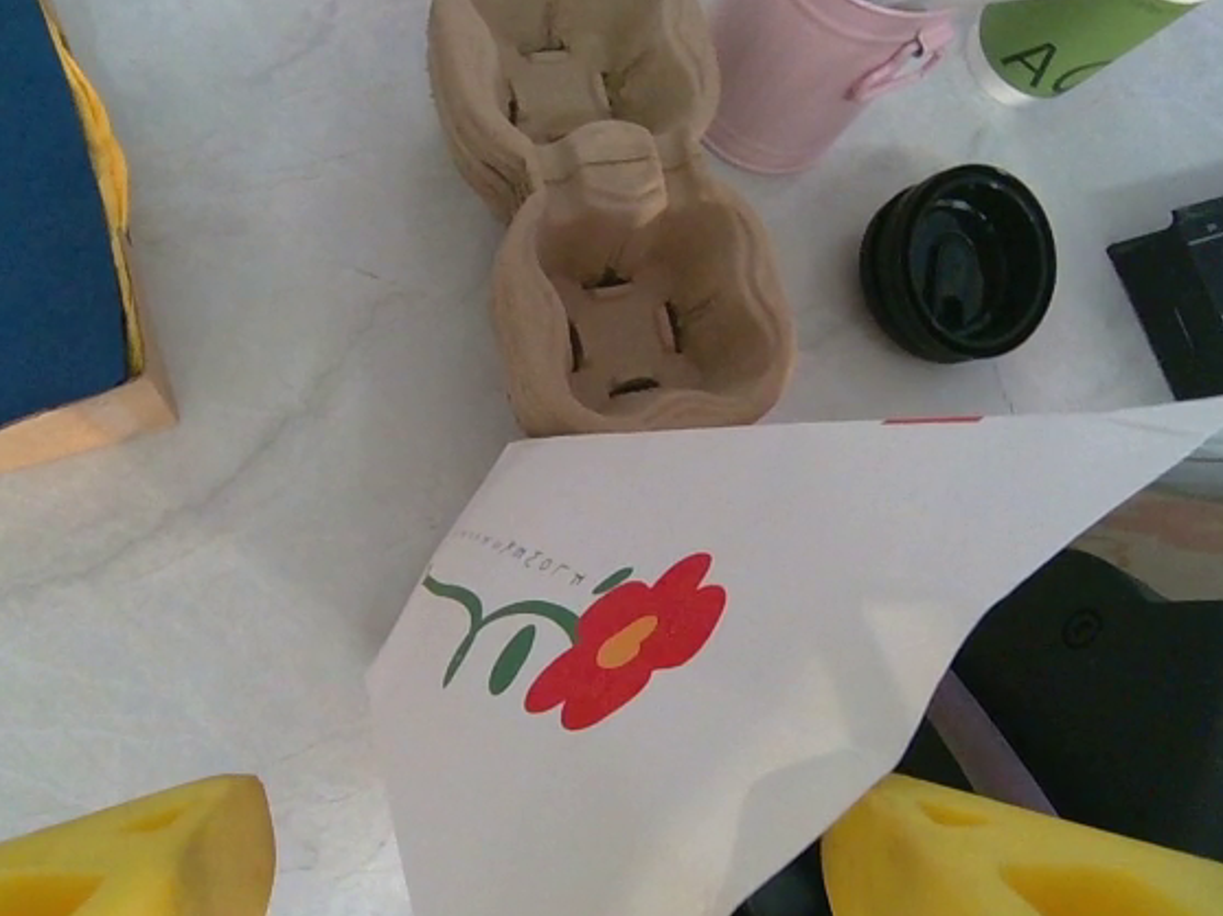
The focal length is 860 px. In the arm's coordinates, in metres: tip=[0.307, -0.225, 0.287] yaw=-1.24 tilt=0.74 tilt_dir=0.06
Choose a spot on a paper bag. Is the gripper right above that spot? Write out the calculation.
Paper bag: pixel (755, 682)
Where the gripper would land: (383, 745)
Offset right in the picture ≈ 0.024 m
Offset up in the picture ≈ 0.014 m
Picture right, in the arm's axes = (cos(yaw), sin(yaw)) = (cos(-1.24), sin(-1.24)) = (0.325, -0.946)
Picture up, in the arm's axes = (-sin(yaw), cos(yaw)) = (0.946, 0.325)
Move = offset right × picture right + offset up × picture up = 0.024 × (0.325, -0.946) + 0.014 × (0.946, 0.325) = (0.021, -0.018) m
Target = tip + move = (0.307, -0.225) + (0.021, -0.018) = (0.328, -0.243) m
Distance to move = √(0.021² + (-0.018)²) = 0.028 m
Lined up (within 0.02 m)? 0.028 ≥ 0.02, so no
